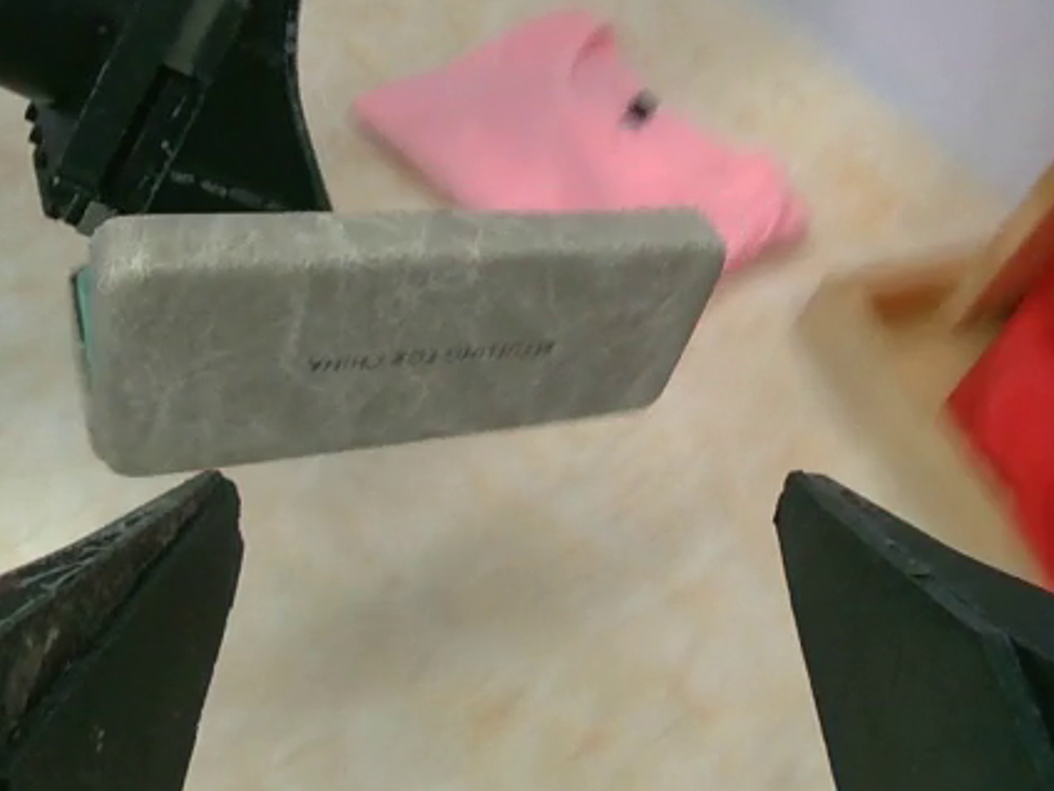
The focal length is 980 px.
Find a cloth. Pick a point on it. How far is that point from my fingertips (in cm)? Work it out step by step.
Where the fingertips would meet: at (517, 489), depth ≈ 14.9 cm
Cloth: at (538, 123), depth ≈ 61.7 cm
Forward = object depth − fingertip depth = 61.7 − 14.9 = 46.8 cm
Right of the fingertips ≈ 0.2 cm
Down from the fingertips ≈ -16.8 cm
Straight-line distance = √(forward² + right² + down²) = √(46.8² + 0.2² + (-16.8)²) = 49.7 cm
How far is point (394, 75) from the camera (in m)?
0.660
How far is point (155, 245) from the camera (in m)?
0.196
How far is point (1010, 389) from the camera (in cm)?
51.4
